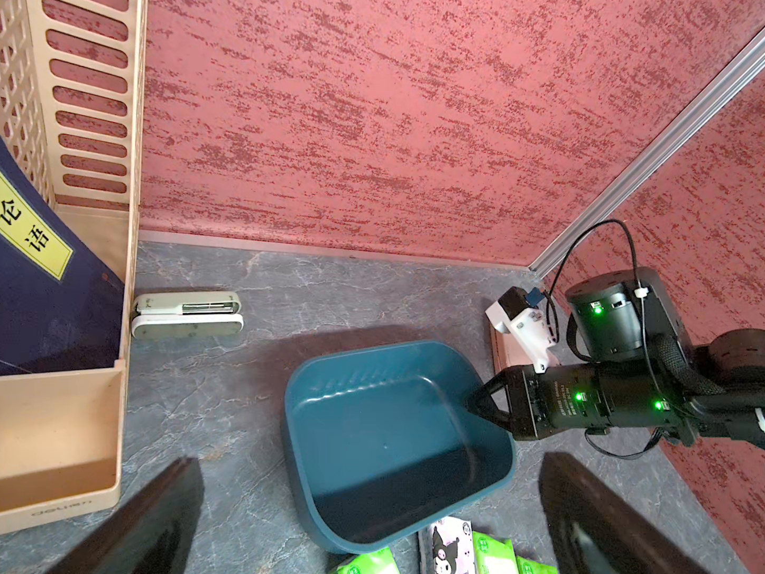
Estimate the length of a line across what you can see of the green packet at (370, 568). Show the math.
True size ~ 5.6 cm
Edges: (334, 568), (397, 568)
Size in the image = 397 - 334 = 63 px
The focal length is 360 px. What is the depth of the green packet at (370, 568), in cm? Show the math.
Depth = focal length * true size / size in the image = 360 * 5.6 / 63 = 32.0 cm
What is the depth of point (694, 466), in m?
0.654
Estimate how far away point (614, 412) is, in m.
0.312
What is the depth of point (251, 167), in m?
0.462
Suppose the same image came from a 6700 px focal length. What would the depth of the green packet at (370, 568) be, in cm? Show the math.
Depth = focal length * true size / size in the image = 6700 * 5.6 / 63 = 595.6 cm
